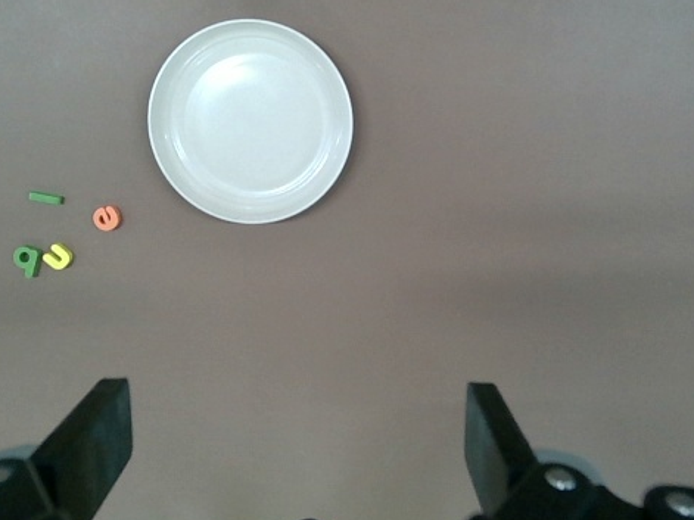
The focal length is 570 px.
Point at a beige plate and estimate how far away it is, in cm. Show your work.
Position in the image: (252, 123)
Endpoints: (146, 122), (354, 122)
Size in the image = 354 - 146 = 208 px
True size ≈ 20.2 cm
Depth = focal length × true size / size in the image = 570 × 20.2 / 208 = 55.4 cm
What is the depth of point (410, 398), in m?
0.629
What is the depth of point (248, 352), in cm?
62.1
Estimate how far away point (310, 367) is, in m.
0.623
